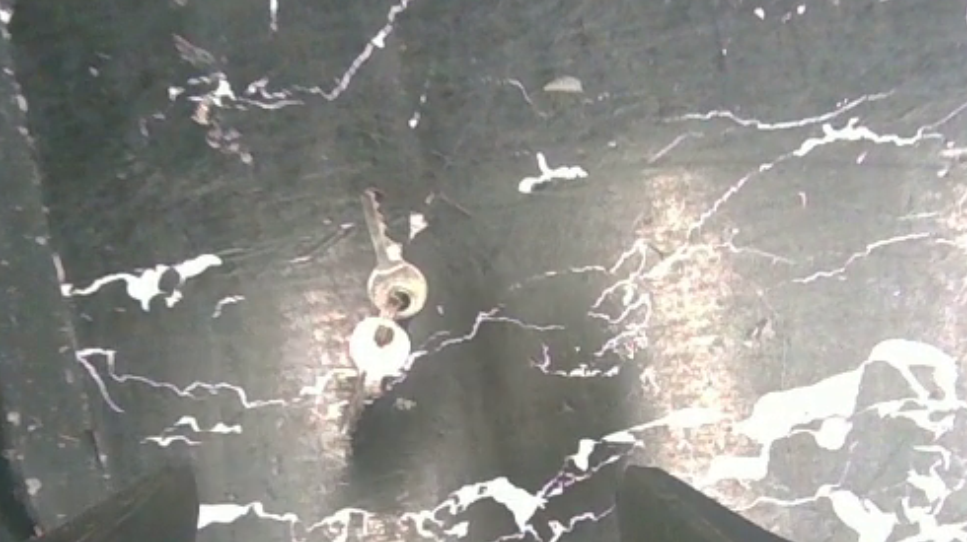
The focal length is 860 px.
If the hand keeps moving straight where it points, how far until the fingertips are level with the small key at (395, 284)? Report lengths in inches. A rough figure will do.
3 in
